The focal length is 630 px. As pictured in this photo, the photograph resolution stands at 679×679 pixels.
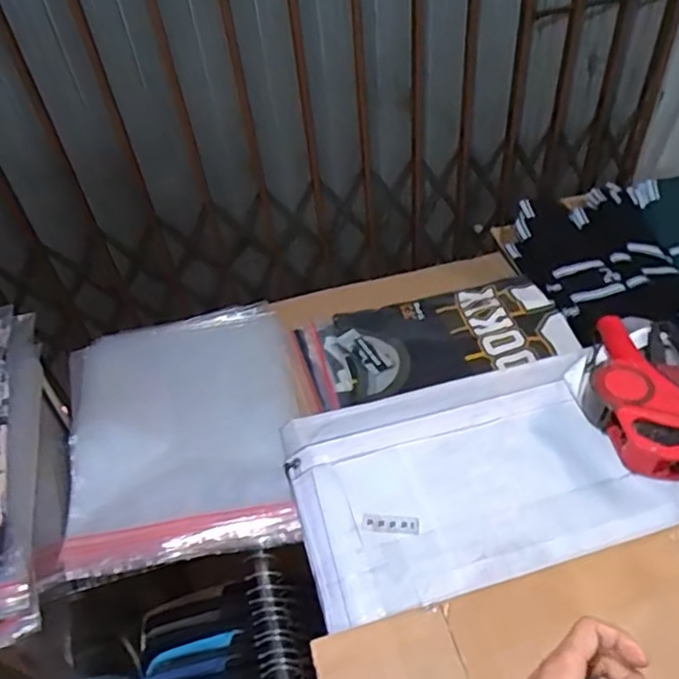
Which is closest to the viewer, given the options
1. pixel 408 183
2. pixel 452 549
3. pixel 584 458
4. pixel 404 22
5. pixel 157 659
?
pixel 452 549

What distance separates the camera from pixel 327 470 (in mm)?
716

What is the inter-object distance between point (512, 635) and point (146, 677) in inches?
21.99

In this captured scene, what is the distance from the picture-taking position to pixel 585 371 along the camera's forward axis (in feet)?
2.52

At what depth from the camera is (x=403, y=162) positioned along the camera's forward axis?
6.292ft

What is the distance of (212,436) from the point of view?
35.09 inches

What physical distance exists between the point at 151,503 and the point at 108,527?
58 mm

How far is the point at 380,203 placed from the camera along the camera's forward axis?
6.525 ft

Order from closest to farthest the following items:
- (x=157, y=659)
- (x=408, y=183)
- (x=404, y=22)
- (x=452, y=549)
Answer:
(x=452, y=549)
(x=157, y=659)
(x=404, y=22)
(x=408, y=183)

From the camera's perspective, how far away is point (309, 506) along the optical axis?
694 mm

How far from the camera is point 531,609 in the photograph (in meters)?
0.58

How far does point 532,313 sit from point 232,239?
112.1 centimetres

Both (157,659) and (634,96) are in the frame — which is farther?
(634,96)

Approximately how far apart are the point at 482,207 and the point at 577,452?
146.4cm

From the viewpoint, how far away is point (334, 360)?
38.09 inches

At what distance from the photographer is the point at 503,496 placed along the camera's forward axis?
27.16 inches

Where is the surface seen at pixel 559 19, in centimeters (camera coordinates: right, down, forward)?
(59.9, -87.2, 171.2)

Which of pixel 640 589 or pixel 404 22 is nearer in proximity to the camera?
pixel 640 589

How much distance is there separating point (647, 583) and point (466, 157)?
1585mm

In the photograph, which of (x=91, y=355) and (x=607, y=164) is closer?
(x=91, y=355)

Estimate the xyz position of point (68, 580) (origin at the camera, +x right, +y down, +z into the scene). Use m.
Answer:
(-0.315, 0.281, 0.732)

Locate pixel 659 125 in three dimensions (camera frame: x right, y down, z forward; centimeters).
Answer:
(93.8, -62.9, 184.2)

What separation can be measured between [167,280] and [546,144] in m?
1.27
